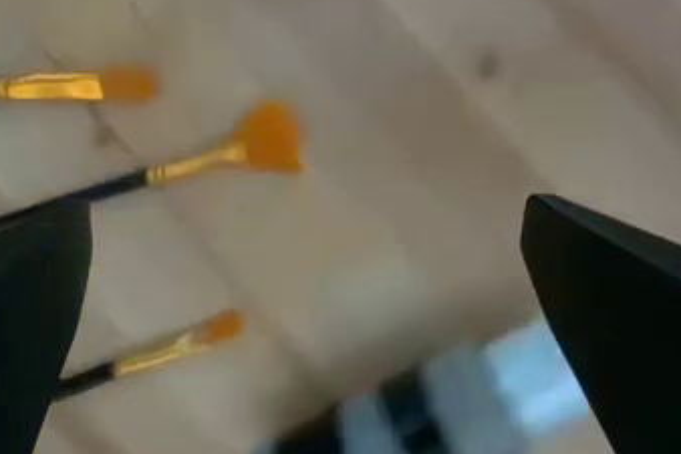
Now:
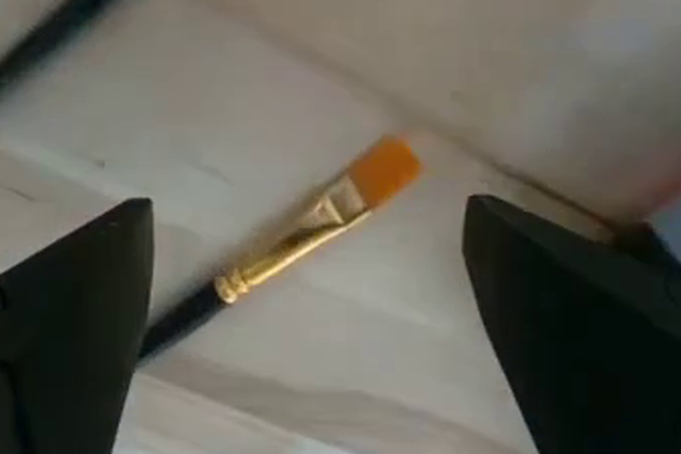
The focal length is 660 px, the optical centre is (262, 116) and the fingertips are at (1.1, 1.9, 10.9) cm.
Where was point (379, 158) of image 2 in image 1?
[224, 317]
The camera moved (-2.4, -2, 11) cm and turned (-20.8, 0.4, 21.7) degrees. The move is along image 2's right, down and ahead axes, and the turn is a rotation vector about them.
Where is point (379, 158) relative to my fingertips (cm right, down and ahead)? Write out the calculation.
Match in image 1: (224, 317)
Lens distortion: small
With the camera's turn undone = (224, 317) rotated by (20.8, -0.4, -21.7) degrees = (251, 78)
Parallax in x = 251 - 379 = -128 px
Pixels from centre = 251 - 262 = -11 px
Depth = (focal length · move right - pixels from centre · move ahead) / parallax = (660 · (-2.4) - (-11) · 11) / (-128) = (-1584 - (-121)) / (-128) = -1463 / (-128) = 11.4 cm
Right of the camera = (x - centre x) · depth / focal length = (379 - 262) · 11.4 / 660 = 2.0 cm
Down from the camera = (y - centre y) · depth / focal length = (158 - 116) · 11.4 / 660 = 0.7 cm
From the fingertips = (right, down, depth) - fingertips = (2.0, 0.7, 11.4) - (1.1, 1.9, 10.9) = (0.9, -1.2, 0.5) cm
Would closing now pinch that exact spot? maybe
